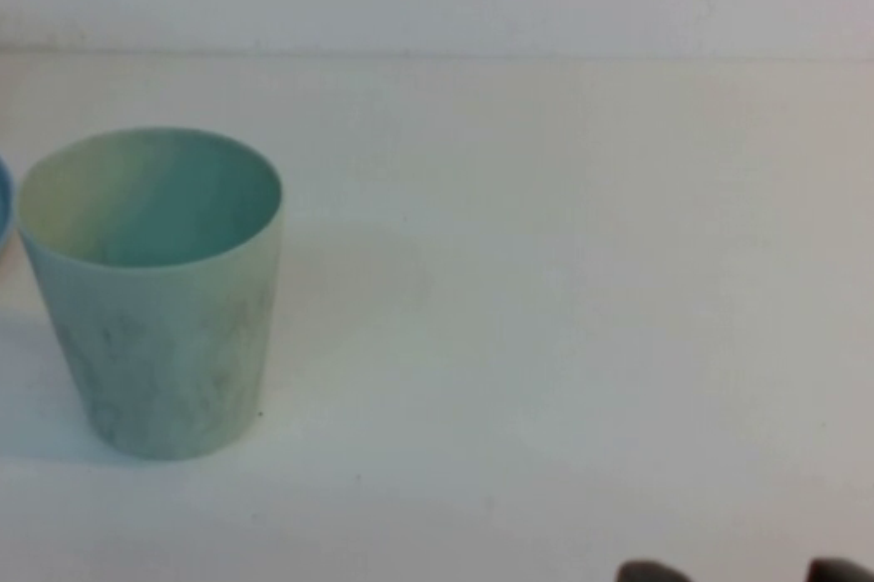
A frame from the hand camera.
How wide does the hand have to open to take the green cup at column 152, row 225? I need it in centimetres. About 6.8 centimetres across.
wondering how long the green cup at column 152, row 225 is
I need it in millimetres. Around 105 millimetres long.
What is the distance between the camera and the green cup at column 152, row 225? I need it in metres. The depth is 0.336 metres.
